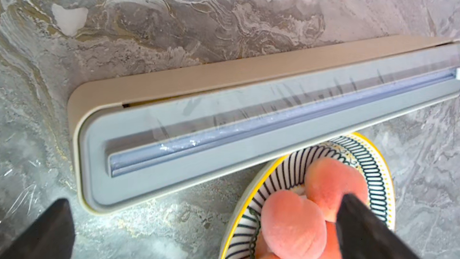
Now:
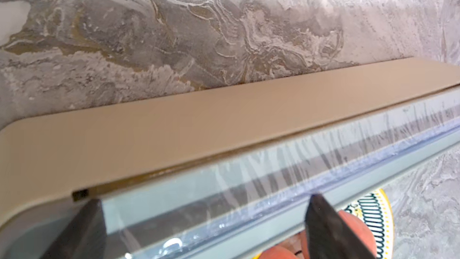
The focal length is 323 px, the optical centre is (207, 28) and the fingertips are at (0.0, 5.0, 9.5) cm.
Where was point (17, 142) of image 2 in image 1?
[85, 91]
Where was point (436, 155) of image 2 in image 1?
[422, 112]
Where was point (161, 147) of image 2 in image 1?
[176, 88]
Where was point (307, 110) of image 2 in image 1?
[286, 66]
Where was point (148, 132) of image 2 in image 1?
[168, 84]
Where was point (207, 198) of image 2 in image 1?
[208, 116]
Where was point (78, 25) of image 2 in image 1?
[118, 21]
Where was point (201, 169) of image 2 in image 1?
[201, 96]
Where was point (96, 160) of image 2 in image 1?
[135, 92]
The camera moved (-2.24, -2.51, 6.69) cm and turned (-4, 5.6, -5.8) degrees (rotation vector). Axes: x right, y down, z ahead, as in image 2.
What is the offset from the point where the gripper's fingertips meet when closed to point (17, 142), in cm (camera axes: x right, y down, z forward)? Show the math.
In image 1: (85, 91)
Lens distortion: small
Without the rotation = (85, 91) rotated by (4, -5.6, 5.8) degrees = (44, 55)
Disparity in y = 55 − 142 = -87 px
Pixels from centre = 55 − 28 = 27 px
Depth = (focal length × move down − pixels from centre × move ahead) / disparity = (323 × (-2.51) − 27 × 6.69) / (-87) = (-810.73 − 180.63) / (-87) = -991.36 / (-87) = 11.4 cm
Right of the camera ≈ -6.7 cm
Down from the camera ≈ 3.8 cm
From the fingertips = (right, down, depth) − fingertips = (-6.7, 3.8, 11.4) − (0.0, 5.0, 9.5) = (-6.7, -1.2, 1.9) cm
If I closed now, would that point be between the fingertips? no
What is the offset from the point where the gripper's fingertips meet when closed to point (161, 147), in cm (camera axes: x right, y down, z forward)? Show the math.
In image 1: (176, 88)
Lens distortion: small
Without the rotation = (176, 88) rotated by (4, -5.6, 5.8) degrees = (139, 61)
Disparity in y = 61 − 147 = -86 px
Pixels from centre = 61 − 28 = 33 px
Depth = (focal length × move down − pixels from centre × move ahead) / disparity = (323 × (-2.51) − 33 × 6.69) / (-86) = (-810.73 − 220.77) / (-86) = -1031.5 / (-86) = 12.0 cm
Right of the camera ≈ -1.7 cm
Down from the camera ≈ 4.2 cm
From the fingertips = (right, down, depth) − fingertips = (-1.7, 4.2, 12.0) − (0.0, 5.0, 9.5) = (-1.7, -0.8, 2.5) cm
If I closed now, would that point be between the fingertips? no
